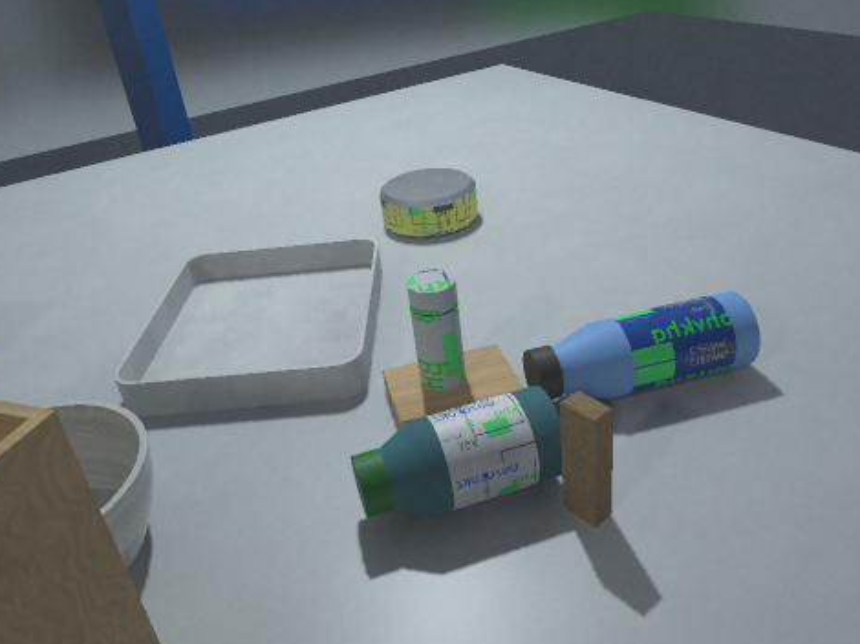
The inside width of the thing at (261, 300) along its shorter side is 5.9 inches.
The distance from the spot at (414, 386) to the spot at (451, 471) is 3.9 inches.
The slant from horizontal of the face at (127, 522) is 77°.
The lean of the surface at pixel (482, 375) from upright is 90°.
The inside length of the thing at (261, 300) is 6.8 inches.
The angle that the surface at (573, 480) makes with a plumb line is 0°.
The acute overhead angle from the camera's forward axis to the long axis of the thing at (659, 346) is 80°.
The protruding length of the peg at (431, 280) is 2.5 inches.
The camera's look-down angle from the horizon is 31°.
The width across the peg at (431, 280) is 1.1 inches.
